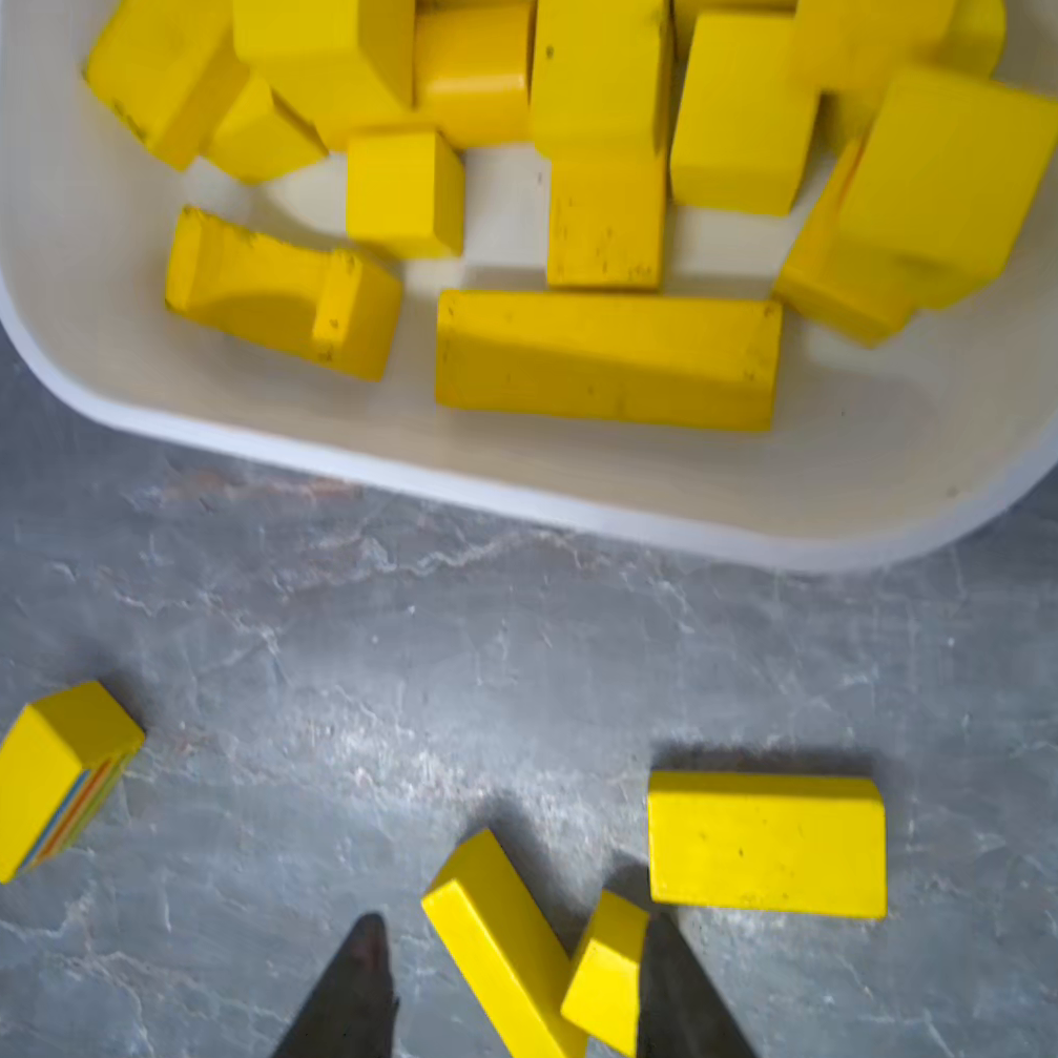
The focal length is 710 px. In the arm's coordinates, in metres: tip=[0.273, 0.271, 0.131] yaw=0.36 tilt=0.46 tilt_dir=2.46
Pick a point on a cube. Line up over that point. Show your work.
Cube: pixel (63, 756)
Where the gripper would land: (606, 714)
Error right in the image ≈ -0.171 m
Error up in the image ≈ -0.019 m
Image right, in the arm's axes = (cos(yaw), sin(yaw)) = (cos(0.36), sin(0.36)) = (0.936, 0.352)
Image up, in the arm's axes = (-sin(yaw), cos(yaw)) = (-0.352, 0.936)
Move = error right × image right + error up × image up = -0.171 × (0.936, 0.352) + (-0.019) × (-0.352, 0.936) = (-0.153, -0.078) m
Target = tip + move = (0.273, 0.271) + (-0.153, -0.078) = (0.120, 0.193) m
Distance to move = √((-0.153)² + (-0.078)²) = 0.172 m
Lined up already (within 0.02 m)? 0.172 ≥ 0.02, so no
